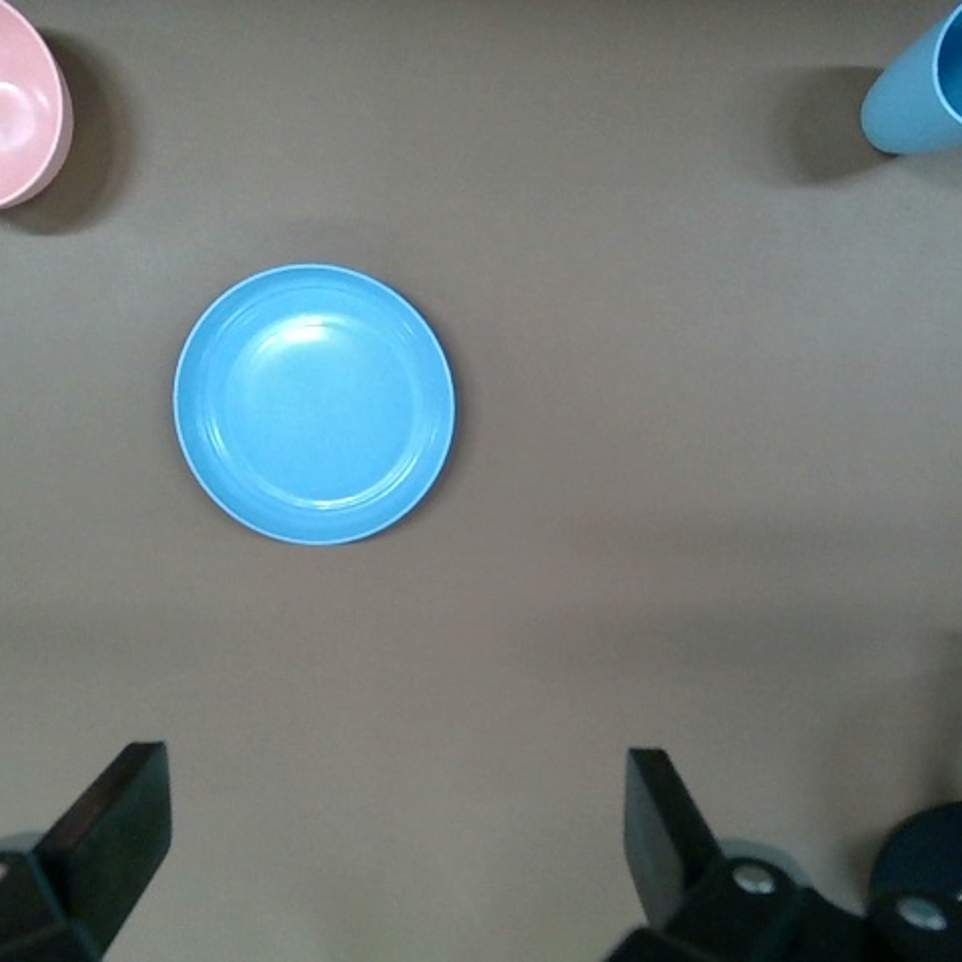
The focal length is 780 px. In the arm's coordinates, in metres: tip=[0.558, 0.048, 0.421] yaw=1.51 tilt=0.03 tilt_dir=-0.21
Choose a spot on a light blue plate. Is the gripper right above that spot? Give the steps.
Light blue plate: pixel (315, 401)
Where the gripper would land: (438, 483)
Offset right in the image ≈ -0.088 m
Offset up in the image ≈ 0.063 m
Image right, in the arm's axes = (cos(yaw), sin(yaw)) = (cos(1.51), sin(1.51)) = (0.061, 0.998)
Image up, in the arm's axes = (-sin(yaw), cos(yaw)) = (-0.998, 0.061)
Move = offset right * image right + offset up * image up = -0.088 * (0.061, 0.998) + 0.063 * (-0.998, 0.061) = (-0.068, -0.084) m
Target = tip + move = (0.558, 0.048) + (-0.068, -0.084) = (0.490, -0.036) m
Distance to move = sqrt((-0.068)^2 + (-0.084)^2) = 0.108 m
Lined up (within 0.02 m)? 0.108 >= 0.02, so no
